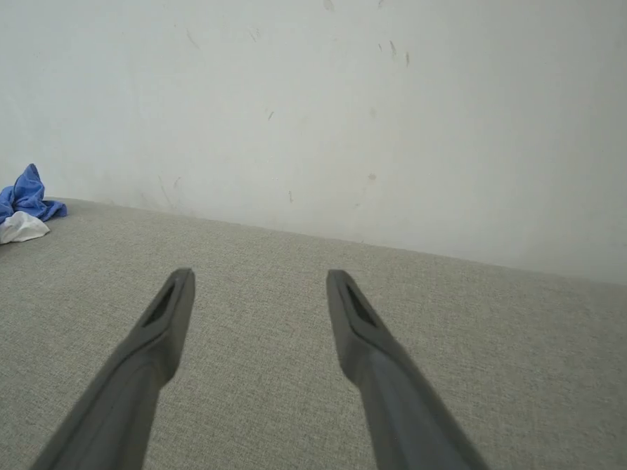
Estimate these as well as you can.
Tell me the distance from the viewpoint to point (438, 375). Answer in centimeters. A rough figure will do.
Maybe 26 cm.
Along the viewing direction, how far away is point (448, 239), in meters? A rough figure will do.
0.53 m from the camera.
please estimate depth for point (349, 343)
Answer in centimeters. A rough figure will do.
Close to 9 cm.
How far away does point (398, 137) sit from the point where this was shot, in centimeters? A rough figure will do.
It's 48 cm away.
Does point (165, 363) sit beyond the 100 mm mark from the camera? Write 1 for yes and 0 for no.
0
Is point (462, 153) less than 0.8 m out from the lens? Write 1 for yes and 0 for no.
1
